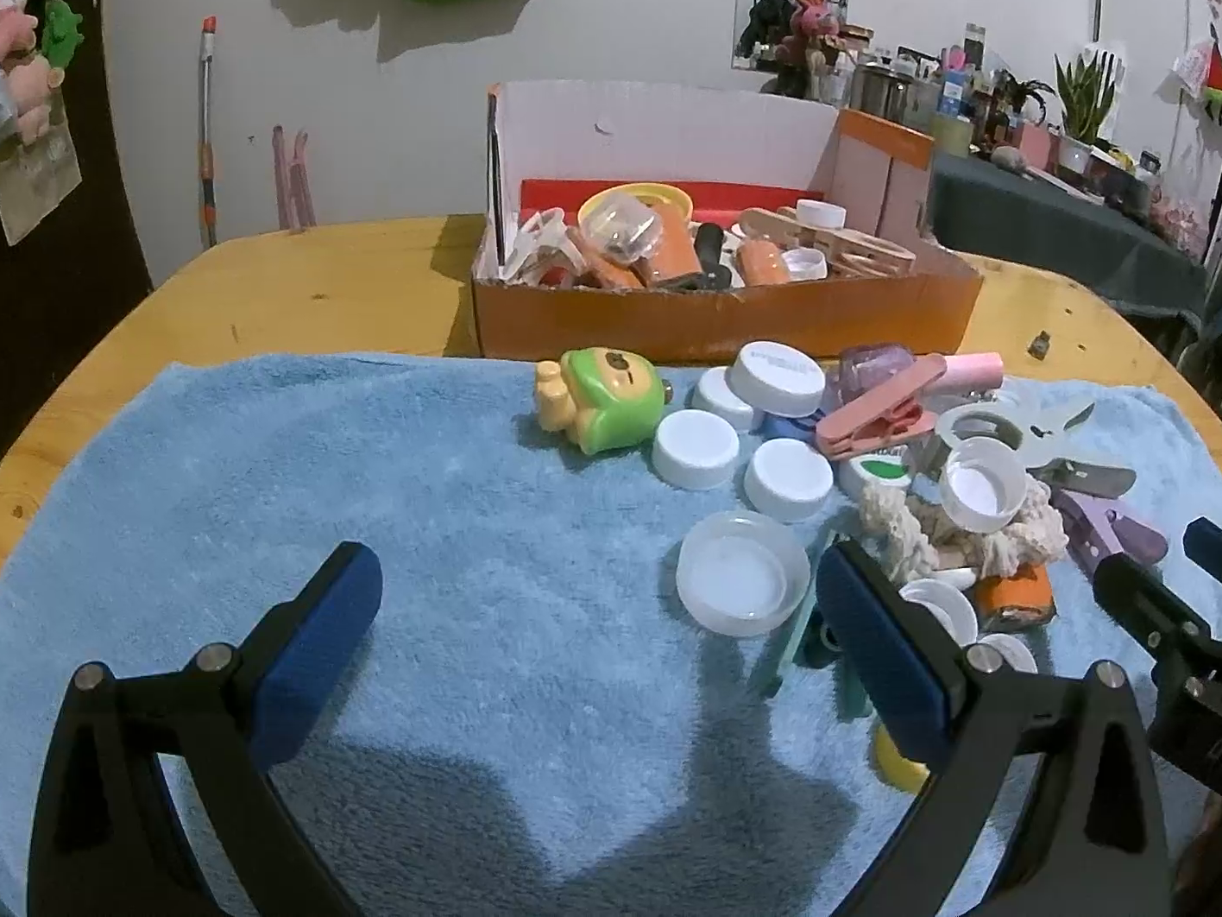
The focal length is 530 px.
### In the real world, how wide is the white lid at 780,381 (inches)? Leave out the unit.
1.5

### From where this photo was taken, how far away is the blue towel at 536,736 (inches)? Leave out the unit.
4.5

### How far away from the viewer does the white lid at 780,381 sit (inches)? Leave out the unit.
7.7

### Let me check the distance from the blue towel at 536,736 to the white lid at 780,381. I need it in inches. Leave out the unit.
5.9

